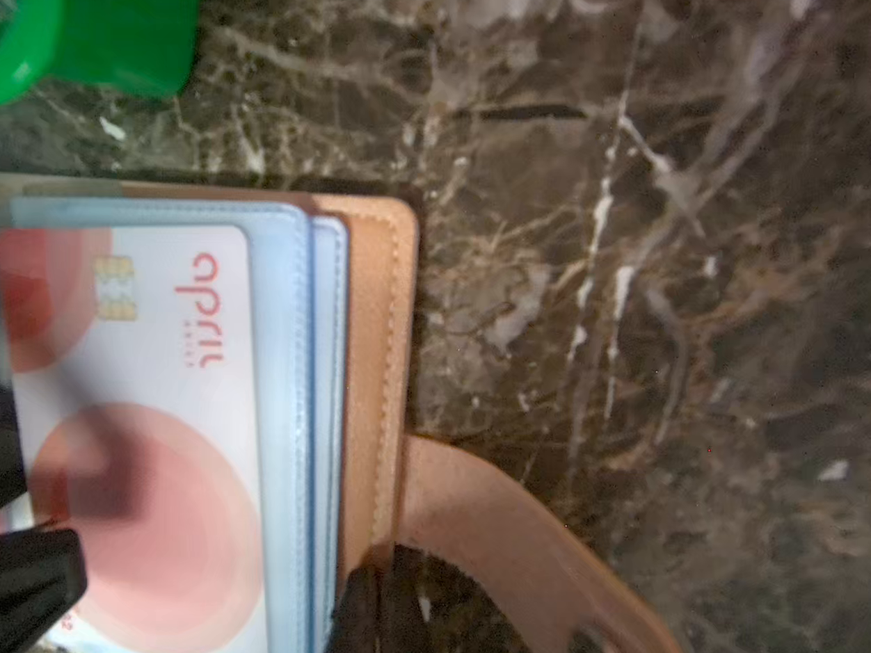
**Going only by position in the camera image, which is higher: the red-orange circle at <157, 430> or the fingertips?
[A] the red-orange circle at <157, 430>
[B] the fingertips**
A

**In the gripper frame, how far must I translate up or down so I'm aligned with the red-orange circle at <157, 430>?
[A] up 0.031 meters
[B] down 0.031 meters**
A

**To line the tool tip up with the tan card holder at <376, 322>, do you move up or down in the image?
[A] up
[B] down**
A

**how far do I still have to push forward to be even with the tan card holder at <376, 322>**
0.011 meters.

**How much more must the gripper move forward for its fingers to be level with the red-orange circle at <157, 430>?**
0.007 meters.

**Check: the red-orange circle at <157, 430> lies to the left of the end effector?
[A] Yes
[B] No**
A

